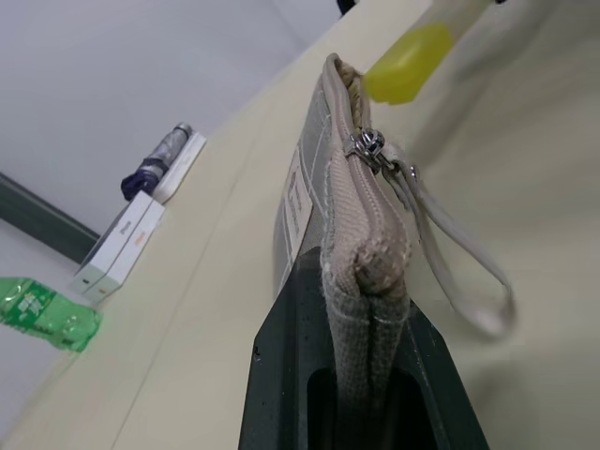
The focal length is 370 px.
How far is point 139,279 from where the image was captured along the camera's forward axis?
47.1 cm

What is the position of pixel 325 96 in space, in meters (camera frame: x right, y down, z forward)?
(0.008, -0.043, 0.121)

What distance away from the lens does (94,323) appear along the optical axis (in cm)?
46.3

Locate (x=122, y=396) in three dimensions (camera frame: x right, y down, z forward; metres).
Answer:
(-0.142, 0.135, 0.294)

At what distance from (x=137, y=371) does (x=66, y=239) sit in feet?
2.229

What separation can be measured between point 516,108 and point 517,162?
0.127 ft

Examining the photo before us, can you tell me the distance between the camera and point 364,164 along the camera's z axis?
3.16 inches

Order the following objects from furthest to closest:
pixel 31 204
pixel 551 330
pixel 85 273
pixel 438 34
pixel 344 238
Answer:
pixel 31 204
pixel 85 273
pixel 438 34
pixel 551 330
pixel 344 238

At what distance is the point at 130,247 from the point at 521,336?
541 millimetres

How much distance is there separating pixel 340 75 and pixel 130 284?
0.451 m

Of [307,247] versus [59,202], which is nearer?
[307,247]

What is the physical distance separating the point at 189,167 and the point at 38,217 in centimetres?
38.8

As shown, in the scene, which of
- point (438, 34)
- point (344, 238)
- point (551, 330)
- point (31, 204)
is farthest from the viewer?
point (31, 204)

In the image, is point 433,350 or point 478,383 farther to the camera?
point 478,383

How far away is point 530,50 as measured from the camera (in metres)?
0.191

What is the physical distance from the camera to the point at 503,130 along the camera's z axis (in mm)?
169

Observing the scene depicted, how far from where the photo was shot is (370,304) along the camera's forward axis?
0.058 meters

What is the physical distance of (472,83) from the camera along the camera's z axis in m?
0.210

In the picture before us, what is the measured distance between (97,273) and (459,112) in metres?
0.492

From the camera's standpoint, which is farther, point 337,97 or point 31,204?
point 31,204

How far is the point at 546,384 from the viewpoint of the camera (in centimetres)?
9.6

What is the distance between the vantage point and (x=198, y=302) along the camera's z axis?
0.983 ft

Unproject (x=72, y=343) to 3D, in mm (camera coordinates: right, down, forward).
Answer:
(-277, 141, 446)
